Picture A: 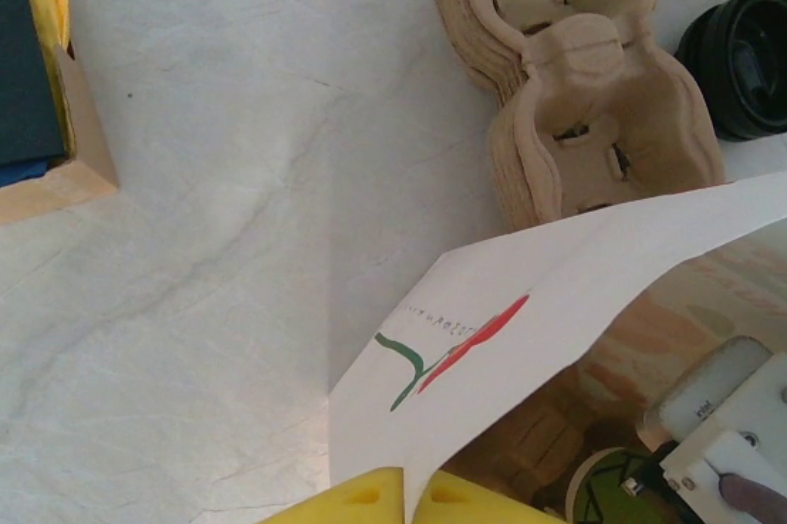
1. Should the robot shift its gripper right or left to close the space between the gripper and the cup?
right
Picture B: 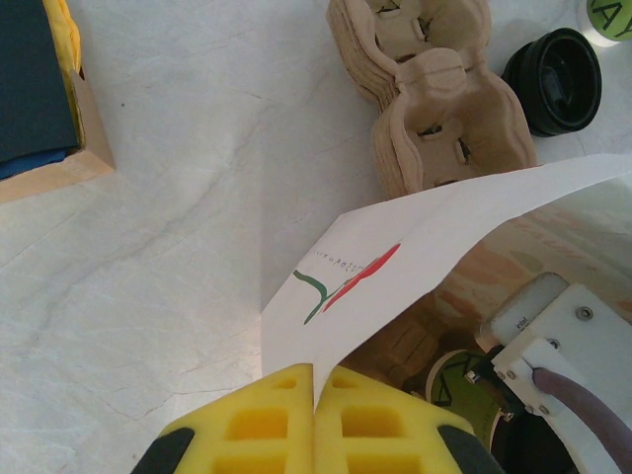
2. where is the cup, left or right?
right
